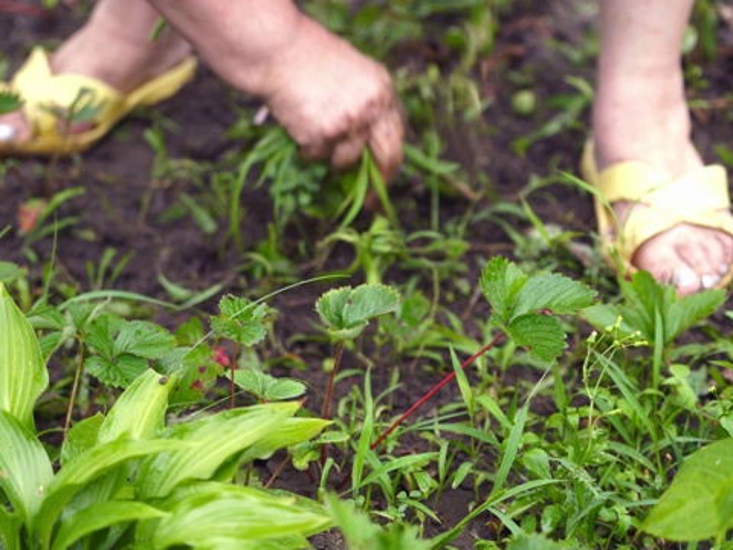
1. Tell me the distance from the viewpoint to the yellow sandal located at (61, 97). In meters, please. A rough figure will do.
Roughly 1.37 m.
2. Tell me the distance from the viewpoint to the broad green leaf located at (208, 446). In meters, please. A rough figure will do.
Roughly 0.93 m.
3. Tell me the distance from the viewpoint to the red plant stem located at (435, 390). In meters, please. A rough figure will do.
Roughly 1.03 m.
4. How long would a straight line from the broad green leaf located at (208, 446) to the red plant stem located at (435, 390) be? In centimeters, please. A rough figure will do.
Roughly 17 cm.
